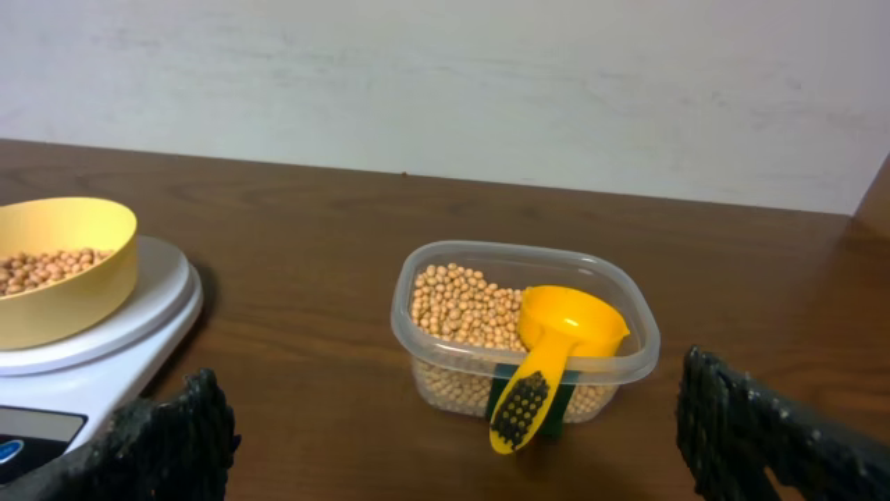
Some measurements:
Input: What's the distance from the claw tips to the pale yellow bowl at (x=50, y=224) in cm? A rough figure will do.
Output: 36
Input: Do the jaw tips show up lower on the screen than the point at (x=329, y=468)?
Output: no
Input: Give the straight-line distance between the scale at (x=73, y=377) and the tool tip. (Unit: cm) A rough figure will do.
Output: 28
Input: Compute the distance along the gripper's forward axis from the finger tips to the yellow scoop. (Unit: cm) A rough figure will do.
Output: 17
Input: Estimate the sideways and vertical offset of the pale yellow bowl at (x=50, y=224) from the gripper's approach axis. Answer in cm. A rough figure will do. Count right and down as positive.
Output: -28, 4
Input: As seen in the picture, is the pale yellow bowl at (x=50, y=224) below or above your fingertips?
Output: above
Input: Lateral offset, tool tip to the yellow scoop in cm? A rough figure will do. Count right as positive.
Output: 8
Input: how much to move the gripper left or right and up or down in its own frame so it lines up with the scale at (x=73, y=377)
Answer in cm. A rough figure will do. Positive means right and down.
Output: -22, 11
